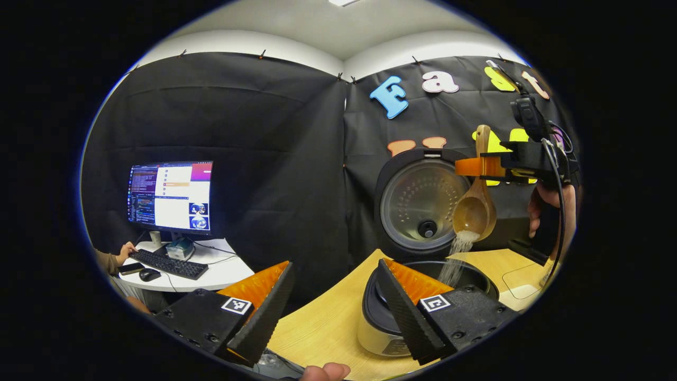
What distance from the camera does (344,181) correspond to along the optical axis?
3.474 feet

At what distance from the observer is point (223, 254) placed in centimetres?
52.4

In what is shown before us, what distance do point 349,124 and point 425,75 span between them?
0.657m

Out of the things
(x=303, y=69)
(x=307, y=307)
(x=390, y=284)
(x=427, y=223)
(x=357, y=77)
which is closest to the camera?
(x=390, y=284)

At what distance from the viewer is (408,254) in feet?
1.027

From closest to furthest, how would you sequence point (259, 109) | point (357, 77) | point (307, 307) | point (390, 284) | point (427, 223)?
point (390, 284) < point (427, 223) < point (307, 307) < point (259, 109) < point (357, 77)

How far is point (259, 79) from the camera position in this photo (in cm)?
64.7

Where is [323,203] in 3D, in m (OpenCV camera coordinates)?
(-0.080, 0.080, 0.960)

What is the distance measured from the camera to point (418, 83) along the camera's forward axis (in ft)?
2.414

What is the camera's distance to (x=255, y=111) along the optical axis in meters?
0.677

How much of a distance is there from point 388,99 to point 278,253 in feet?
3.985

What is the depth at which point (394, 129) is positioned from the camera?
0.876 meters

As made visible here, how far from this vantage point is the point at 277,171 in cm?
80.3

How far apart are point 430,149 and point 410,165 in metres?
0.048

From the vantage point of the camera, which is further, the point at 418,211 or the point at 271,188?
the point at 271,188

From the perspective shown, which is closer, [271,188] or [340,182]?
[271,188]

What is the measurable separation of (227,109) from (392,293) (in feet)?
2.985

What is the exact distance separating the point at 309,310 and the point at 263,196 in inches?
24.16

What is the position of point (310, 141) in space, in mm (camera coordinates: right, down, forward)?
(-151, -324, 908)

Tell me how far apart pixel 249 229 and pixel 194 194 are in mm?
389

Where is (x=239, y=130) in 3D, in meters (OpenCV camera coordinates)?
(-0.461, -0.324, 0.645)

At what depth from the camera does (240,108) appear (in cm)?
62.2
